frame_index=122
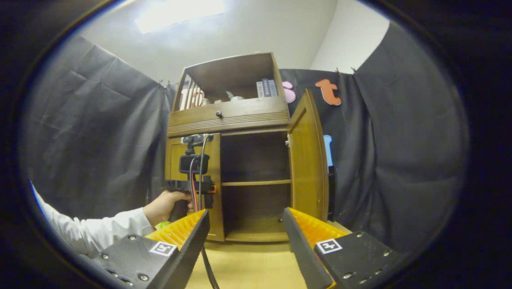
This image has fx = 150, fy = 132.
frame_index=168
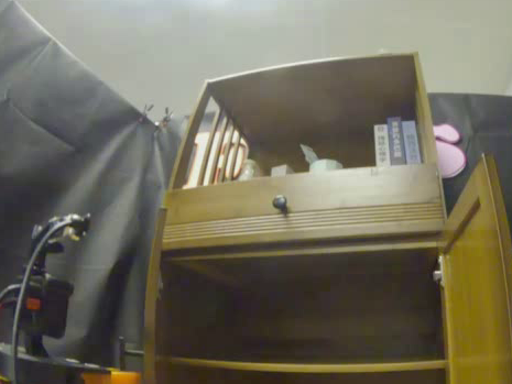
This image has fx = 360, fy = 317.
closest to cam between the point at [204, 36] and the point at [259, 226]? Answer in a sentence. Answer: The point at [259, 226] is nearer the lens.
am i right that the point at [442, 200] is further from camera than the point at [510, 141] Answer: no
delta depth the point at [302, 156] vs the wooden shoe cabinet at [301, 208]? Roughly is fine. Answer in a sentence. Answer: The point at [302, 156] sits 51 cm further back.
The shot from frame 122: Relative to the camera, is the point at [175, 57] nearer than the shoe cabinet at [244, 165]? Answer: no
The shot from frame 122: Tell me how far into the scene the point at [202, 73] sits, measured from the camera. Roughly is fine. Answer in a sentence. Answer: That's 84 cm.
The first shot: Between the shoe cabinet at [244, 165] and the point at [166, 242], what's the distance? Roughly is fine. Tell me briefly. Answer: Roughly 69 cm in a straight line.
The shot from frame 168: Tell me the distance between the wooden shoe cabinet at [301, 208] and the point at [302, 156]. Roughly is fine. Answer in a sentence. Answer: I'd say 53 cm.
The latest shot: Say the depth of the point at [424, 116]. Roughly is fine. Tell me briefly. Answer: 66 cm, roughly.
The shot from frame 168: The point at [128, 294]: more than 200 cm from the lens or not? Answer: no
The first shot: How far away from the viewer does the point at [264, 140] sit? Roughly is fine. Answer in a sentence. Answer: That's 66 cm.
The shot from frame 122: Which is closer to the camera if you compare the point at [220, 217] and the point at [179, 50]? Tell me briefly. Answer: Closer: the point at [220, 217]
